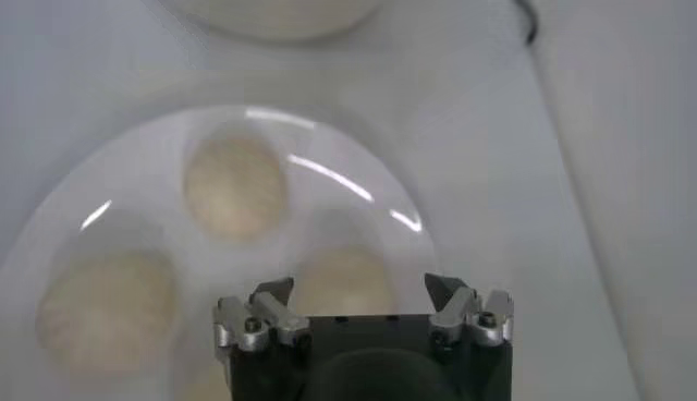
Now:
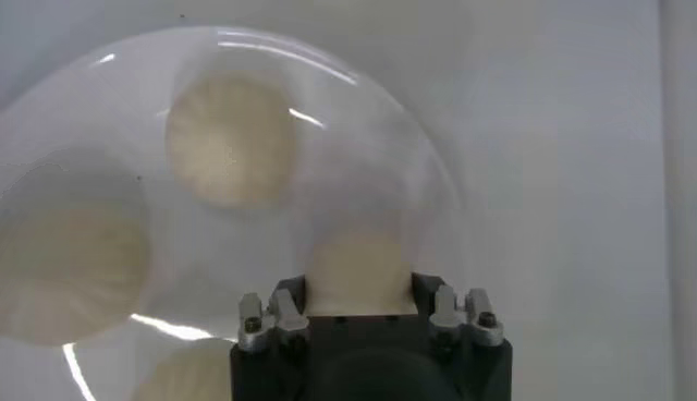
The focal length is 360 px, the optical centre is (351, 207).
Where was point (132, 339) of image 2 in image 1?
[166, 366]
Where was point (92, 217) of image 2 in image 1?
[125, 263]
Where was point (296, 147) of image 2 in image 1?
[289, 186]
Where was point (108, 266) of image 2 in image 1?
[141, 303]
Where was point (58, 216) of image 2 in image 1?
[96, 265]
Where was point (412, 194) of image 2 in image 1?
[386, 210]
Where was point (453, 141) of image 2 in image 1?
[410, 167]
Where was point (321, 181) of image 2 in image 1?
[312, 210]
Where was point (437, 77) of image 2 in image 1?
[389, 122]
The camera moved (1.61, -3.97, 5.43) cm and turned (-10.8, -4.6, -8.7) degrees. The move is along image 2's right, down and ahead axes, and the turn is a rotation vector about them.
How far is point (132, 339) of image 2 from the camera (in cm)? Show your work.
In image 1: (166, 366)
Lens distortion: small
Corrected for the turn = (166, 366) rotated by (10.8, 4.6, 8.7) degrees = (195, 262)
Shift in y = 262 - 339 = -77 px
Pixels from centre = 262 - 207 = 55 px
Depth = (focal length * move down - pixels from centre * move ahead) / shift = (360 * (-3.97) - 55 * 5.43) / (-77) = (-1429.2 - 298.65) / (-77) = -1727.85 / (-77) = 22.4 cm
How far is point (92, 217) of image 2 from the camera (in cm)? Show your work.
In image 1: (125, 263)
Lens distortion: small
Corrected for the turn = (125, 263) rotated by (10.8, 4.6, 8.7) degrees = (163, 163)
Shift in x = 163 - 92 = 71 px
Pixels from centre = 163 - 351 = -188 px
Depth = (focal length * move right - pixels from centre * move ahead) / shift = (360 * 1.61 - (-188) * 5.43) / 71 = (579.6 - (-1020.84)) / 71 = 1600.44 / 71 = 22.5 cm
